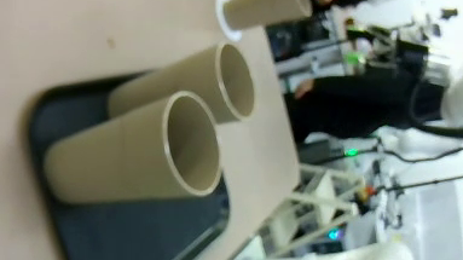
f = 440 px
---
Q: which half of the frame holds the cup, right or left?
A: left
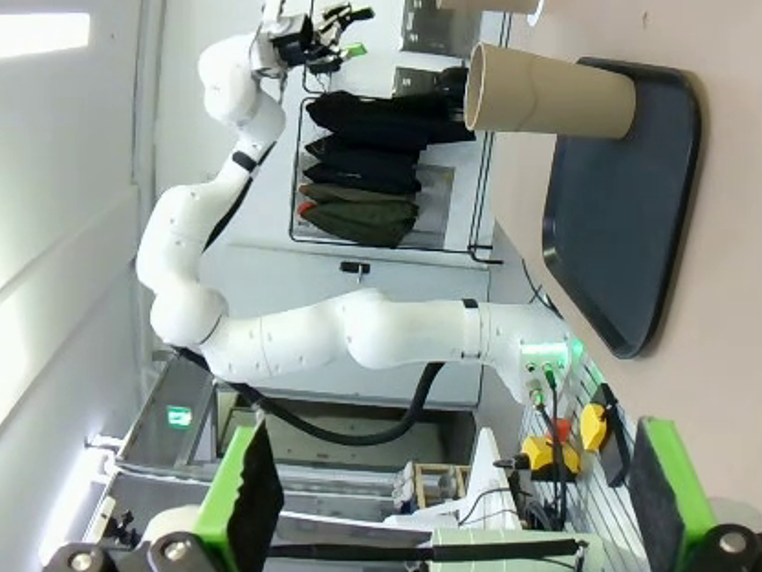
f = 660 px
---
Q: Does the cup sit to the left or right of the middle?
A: right
